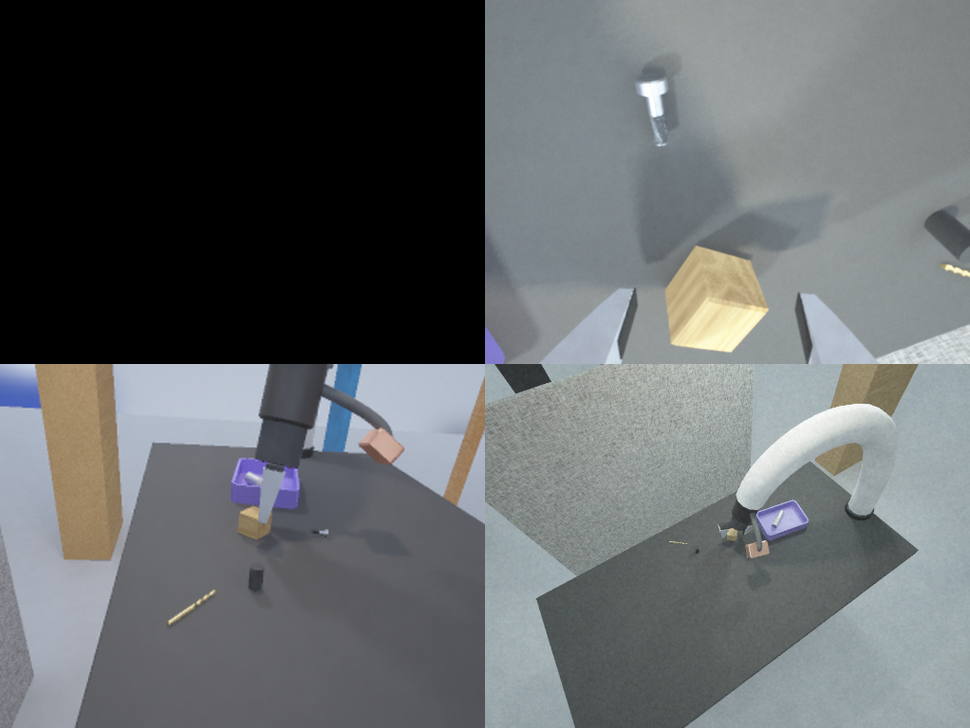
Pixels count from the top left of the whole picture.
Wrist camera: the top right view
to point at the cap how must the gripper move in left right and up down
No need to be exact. Right: 0.11 m, up: 0.01 m
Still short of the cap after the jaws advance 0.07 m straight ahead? Nope
